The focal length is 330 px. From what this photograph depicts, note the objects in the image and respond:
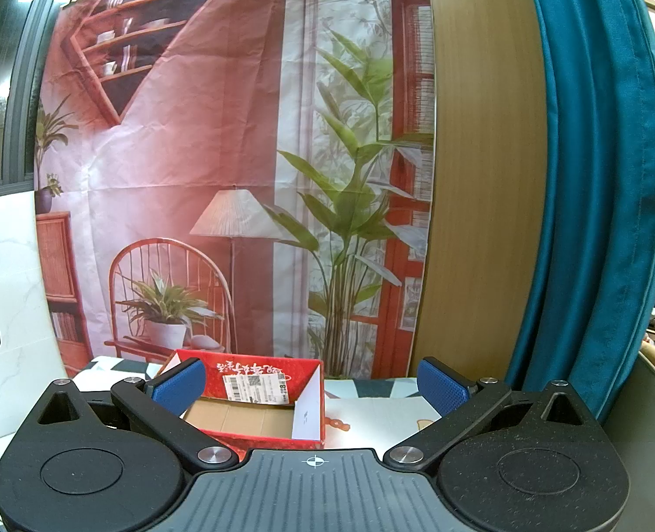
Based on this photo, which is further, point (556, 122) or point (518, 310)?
point (518, 310)

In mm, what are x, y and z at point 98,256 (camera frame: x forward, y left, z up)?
(828, 699, 39)

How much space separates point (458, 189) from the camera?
748mm

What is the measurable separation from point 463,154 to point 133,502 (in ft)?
2.744

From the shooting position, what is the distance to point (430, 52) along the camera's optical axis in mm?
689

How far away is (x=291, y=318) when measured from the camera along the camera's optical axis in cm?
88.2

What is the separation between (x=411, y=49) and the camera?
0.690 meters

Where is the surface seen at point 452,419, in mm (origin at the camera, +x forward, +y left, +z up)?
(69, -31, -36)

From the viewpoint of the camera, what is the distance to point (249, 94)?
0.724 meters

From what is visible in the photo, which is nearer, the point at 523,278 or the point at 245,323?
the point at 523,278

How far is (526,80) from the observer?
579 mm

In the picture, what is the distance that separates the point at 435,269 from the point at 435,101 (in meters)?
0.439

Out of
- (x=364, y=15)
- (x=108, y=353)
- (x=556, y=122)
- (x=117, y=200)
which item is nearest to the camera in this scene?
(x=556, y=122)

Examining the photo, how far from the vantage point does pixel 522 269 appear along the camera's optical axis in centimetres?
68.8

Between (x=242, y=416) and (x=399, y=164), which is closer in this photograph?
(x=242, y=416)

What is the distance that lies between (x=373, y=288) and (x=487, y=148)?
467 millimetres

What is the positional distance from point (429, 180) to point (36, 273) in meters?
1.450

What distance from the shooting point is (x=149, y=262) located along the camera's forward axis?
835 millimetres

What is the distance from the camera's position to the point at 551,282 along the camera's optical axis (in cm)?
50.2

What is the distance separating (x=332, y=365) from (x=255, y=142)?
0.641m

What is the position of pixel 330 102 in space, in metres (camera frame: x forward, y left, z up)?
(0.734, -0.010, 0.402)

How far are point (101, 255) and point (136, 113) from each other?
44.0 centimetres

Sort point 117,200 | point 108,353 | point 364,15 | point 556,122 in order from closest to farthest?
point 556,122, point 364,15, point 117,200, point 108,353
